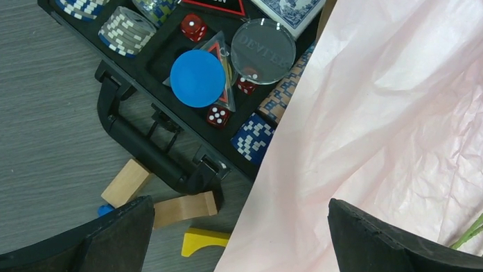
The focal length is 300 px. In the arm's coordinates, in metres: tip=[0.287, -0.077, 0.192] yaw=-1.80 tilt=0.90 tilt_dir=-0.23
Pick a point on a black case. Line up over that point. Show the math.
Black case: pixel (125, 75)
Going straight down, the gripper lands at: (241, 187)
Error right in the image: about -0.104 m
Error up in the image: about 0.104 m
Image right, in the arm's axes = (cos(yaw), sin(yaw)) = (cos(-1.80), sin(-1.80)) = (-0.227, -0.974)
Image up, in the arm's axes = (-sin(yaw), cos(yaw)) = (0.974, -0.227)
Move = error right * image right + error up * image up = -0.104 * (-0.227, -0.974) + 0.104 * (0.974, -0.227) = (0.125, 0.078) m
Target = tip + move = (0.287, -0.077) + (0.125, 0.078) = (0.412, 0.001) m
Distance to move = sqrt(0.125^2 + 0.078^2) = 0.147 m
Lined up before moving (within 0.02 m)? 0.147 >= 0.02, so no
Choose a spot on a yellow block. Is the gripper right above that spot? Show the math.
Yellow block: pixel (199, 238)
Going straight down, the gripper lands at: (241, 187)
Error right in the image: about -0.043 m
Error up in the image: about -0.051 m
Image right, in the arm's axes = (cos(yaw), sin(yaw)) = (cos(-1.80), sin(-1.80)) = (-0.227, -0.974)
Image up, in the arm's axes = (-sin(yaw), cos(yaw)) = (0.974, -0.227)
Move = error right * image right + error up * image up = -0.043 * (-0.227, -0.974) + (-0.051) * (0.974, -0.227) = (-0.040, 0.053) m
Target = tip + move = (0.287, -0.077) + (-0.040, 0.053) = (0.247, -0.024) m
Distance to move = sqrt((-0.040)^2 + 0.053^2) = 0.066 m
Lined up (within 0.02 m)? 0.066 >= 0.02, so no
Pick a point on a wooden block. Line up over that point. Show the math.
Wooden block: pixel (134, 175)
Going straight down, the gripper lands at: (241, 187)
Error right in the image: about -0.109 m
Error up in the image: about 0.013 m
Image right, in the arm's axes = (cos(yaw), sin(yaw)) = (cos(-1.80), sin(-1.80)) = (-0.227, -0.974)
Image up, in the arm's axes = (-sin(yaw), cos(yaw)) = (0.974, -0.227)
Move = error right * image right + error up * image up = -0.109 * (-0.227, -0.974) + 0.013 * (0.974, -0.227) = (0.037, 0.103) m
Target = tip + move = (0.287, -0.077) + (0.037, 0.103) = (0.324, 0.026) m
Distance to move = sqrt(0.037^2 + 0.103^2) = 0.109 m
Lined up before moving (within 0.02 m)? 0.109 >= 0.02, so no
